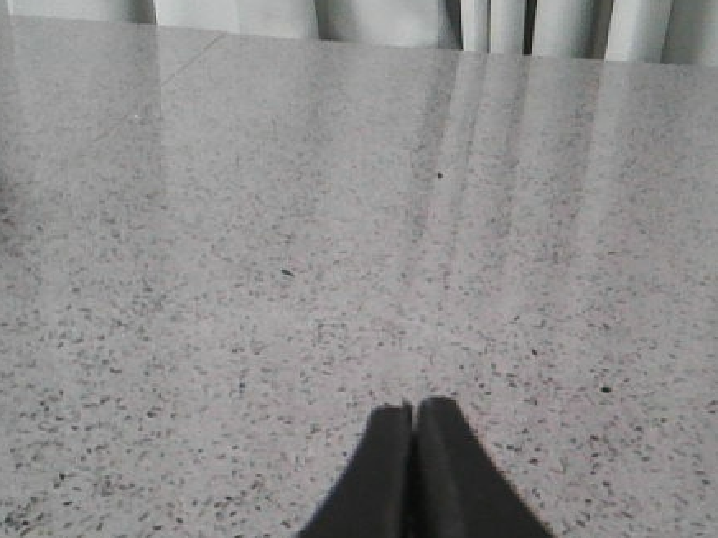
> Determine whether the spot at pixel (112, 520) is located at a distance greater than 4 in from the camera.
Yes.
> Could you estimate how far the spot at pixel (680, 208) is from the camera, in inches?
About 15 in.
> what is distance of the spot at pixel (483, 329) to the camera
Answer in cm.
Looks like 28 cm.
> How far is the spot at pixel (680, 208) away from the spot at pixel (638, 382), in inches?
It's about 6 in.
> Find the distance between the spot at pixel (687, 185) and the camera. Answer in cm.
Somewhere near 40 cm.
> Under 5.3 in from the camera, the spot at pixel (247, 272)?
No.
